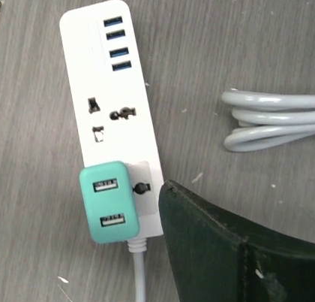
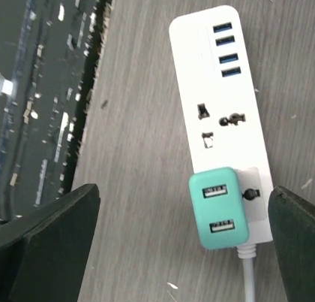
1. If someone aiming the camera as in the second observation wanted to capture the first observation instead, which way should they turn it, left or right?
right
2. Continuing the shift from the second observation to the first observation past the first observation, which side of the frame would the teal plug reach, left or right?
left
